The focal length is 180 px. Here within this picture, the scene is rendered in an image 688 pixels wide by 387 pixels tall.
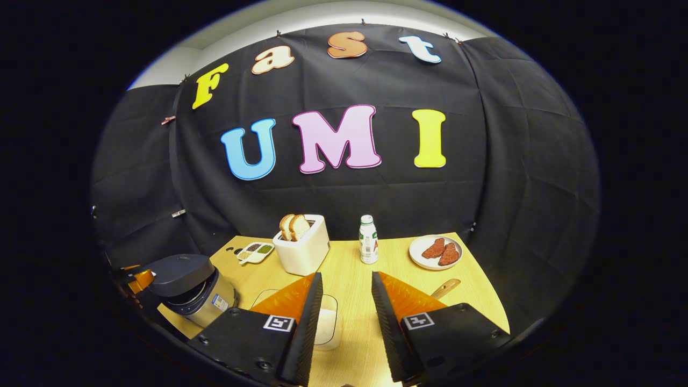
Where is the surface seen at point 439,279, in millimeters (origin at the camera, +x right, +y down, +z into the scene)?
(304, 296, 449)

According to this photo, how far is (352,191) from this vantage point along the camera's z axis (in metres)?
0.810

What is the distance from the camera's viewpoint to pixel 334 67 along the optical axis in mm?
610

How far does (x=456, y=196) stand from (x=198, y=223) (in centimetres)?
151.5

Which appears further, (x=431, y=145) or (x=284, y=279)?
(x=431, y=145)

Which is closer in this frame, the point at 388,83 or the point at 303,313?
the point at 303,313

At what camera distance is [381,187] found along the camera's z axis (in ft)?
2.629

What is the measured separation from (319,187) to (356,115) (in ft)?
1.357

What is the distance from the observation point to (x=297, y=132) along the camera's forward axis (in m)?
0.720

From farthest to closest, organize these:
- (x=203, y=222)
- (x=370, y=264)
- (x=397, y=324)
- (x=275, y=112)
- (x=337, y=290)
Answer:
1. (x=203, y=222)
2. (x=275, y=112)
3. (x=370, y=264)
4. (x=337, y=290)
5. (x=397, y=324)

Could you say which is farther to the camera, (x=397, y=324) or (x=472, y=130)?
(x=472, y=130)

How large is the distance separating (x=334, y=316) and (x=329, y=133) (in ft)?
2.536

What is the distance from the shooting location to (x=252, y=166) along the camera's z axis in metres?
0.754

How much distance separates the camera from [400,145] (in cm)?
73.5

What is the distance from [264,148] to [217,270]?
624 mm

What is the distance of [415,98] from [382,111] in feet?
0.640

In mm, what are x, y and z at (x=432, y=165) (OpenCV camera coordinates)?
(423, -183, 757)

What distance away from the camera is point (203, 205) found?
76.7 cm

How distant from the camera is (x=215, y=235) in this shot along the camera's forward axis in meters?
0.832

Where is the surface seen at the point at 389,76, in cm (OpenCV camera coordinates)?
(21.2, -67.2, 62.1)

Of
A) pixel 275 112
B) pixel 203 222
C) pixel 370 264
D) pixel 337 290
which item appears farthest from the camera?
pixel 203 222

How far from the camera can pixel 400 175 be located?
77.9 cm

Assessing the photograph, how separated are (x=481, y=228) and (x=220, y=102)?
1713mm
